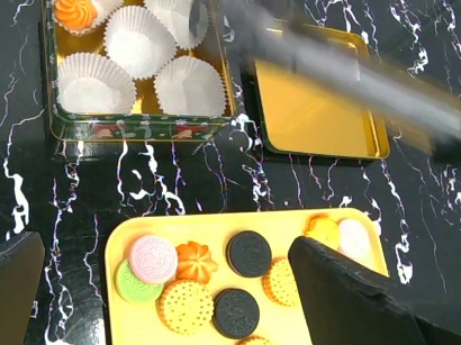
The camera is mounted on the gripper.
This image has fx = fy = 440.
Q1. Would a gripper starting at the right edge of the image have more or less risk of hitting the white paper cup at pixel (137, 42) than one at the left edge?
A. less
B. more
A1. A

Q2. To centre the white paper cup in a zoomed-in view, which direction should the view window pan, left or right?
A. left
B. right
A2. A

